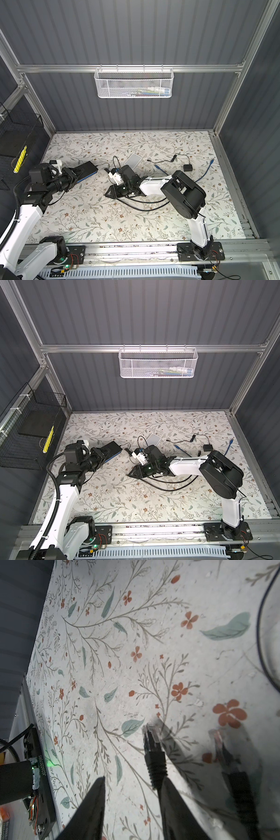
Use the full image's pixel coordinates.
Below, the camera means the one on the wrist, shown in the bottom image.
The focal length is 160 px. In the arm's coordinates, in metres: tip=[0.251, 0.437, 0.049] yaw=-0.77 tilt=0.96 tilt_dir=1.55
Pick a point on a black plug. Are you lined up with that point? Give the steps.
Black plug: at (153, 751)
Spot straight below the gripper: (148, 779)
Gap right in the image ≈ 0.002 m
Gap up in the image ≈ 0.016 m
Image right, in the arm's axes = (cos(yaw), sin(yaw)) = (cos(-0.77), sin(-0.77)) = (0.718, -0.696)
Image up, in the arm's axes = (-sin(yaw), cos(yaw)) = (0.696, 0.718)
Move = gap right × image right + gap up × image up = 0.002 × (0.718, -0.696) + 0.016 × (0.696, 0.718) = (0.013, 0.010) m
New position = tip + move = (0.251, 0.437) + (0.013, 0.010) = (0.264, 0.447) m
Length of the move = √(0.013² + 0.010²) = 0.016 m
Lined up (within 0.02 m)? 0.016 < 0.02, so yes
